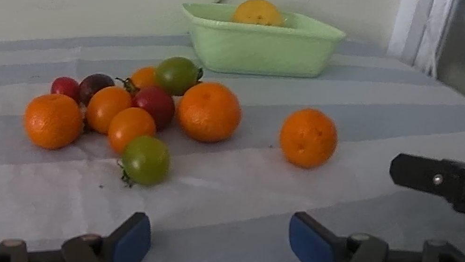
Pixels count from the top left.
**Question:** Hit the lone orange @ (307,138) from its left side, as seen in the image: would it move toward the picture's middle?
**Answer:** no

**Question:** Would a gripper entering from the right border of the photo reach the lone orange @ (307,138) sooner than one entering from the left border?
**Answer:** yes

